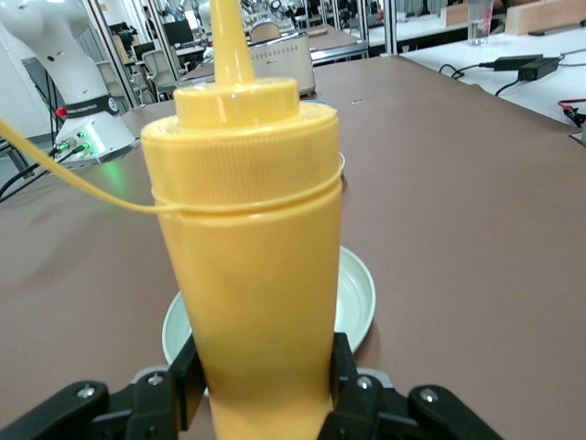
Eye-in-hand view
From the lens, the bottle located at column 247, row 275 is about 8 centimeters away.
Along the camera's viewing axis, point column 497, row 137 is 60 centimeters out.
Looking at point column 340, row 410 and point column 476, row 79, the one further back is point column 476, row 79.
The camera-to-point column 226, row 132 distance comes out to 7 centimeters.
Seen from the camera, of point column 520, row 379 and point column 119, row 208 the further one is point column 119, row 208.
